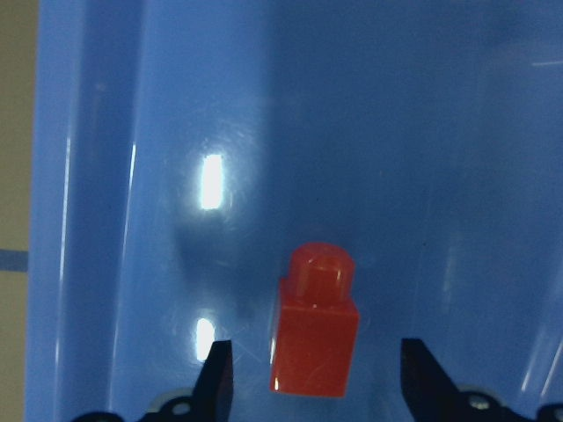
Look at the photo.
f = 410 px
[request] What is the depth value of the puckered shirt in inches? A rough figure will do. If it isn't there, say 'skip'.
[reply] skip
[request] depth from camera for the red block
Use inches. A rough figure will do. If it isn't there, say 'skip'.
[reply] approximately 7 inches
